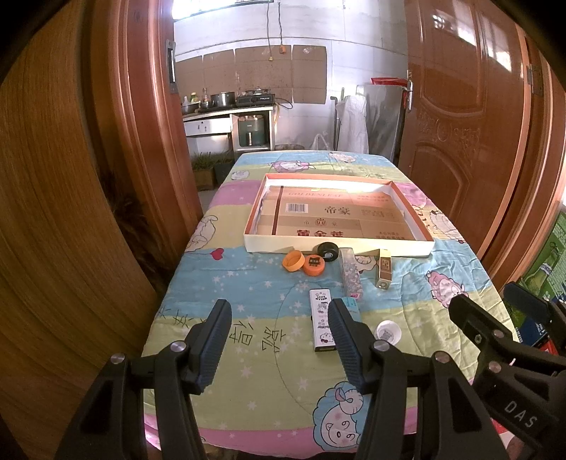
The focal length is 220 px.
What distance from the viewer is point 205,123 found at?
151.3 centimetres

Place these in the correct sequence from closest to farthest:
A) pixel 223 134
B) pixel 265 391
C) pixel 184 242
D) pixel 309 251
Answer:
pixel 265 391 → pixel 309 251 → pixel 184 242 → pixel 223 134

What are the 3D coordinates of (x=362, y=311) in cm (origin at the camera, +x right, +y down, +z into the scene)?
(9.7, 7.6, 23.9)

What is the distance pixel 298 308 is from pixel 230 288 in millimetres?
91

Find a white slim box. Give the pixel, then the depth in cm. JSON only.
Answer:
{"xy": [321, 320], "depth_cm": 22.5}

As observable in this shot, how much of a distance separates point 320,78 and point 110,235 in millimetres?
2266

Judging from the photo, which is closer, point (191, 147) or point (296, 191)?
point (296, 191)

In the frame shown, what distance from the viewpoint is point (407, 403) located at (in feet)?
0.483

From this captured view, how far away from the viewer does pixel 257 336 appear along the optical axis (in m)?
0.221

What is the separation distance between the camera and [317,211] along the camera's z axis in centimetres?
39.5

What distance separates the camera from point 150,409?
0.473 feet

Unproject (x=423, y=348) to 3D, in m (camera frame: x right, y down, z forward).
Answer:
(0.165, 0.117, 0.190)

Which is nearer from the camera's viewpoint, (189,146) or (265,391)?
(265,391)

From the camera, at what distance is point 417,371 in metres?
0.061

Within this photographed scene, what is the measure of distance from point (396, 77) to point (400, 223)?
2.266 meters

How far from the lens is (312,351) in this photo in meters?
0.207

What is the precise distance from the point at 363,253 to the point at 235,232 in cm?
20.8

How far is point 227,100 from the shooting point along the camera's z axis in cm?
149.4
